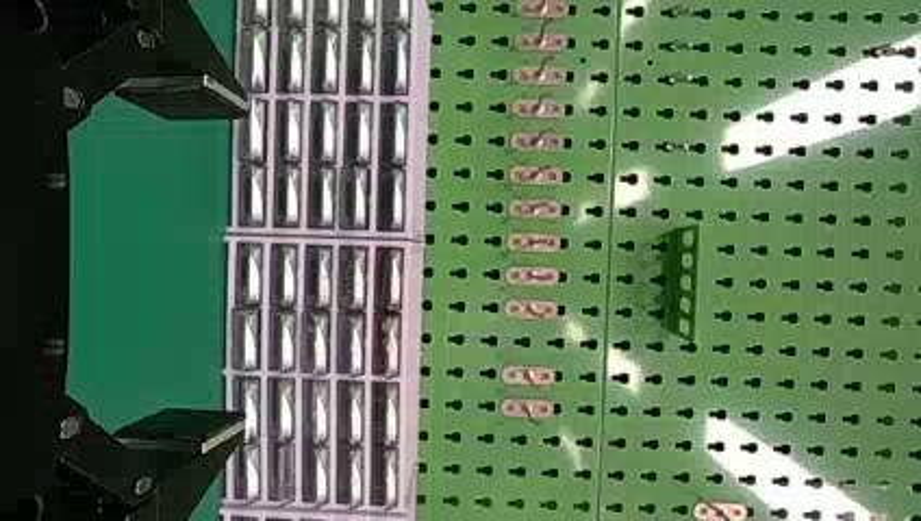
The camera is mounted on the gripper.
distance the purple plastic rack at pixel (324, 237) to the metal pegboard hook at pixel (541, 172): 33.1 centimeters
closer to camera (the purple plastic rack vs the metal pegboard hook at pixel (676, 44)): the purple plastic rack
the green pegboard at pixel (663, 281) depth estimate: 71.1 centimeters
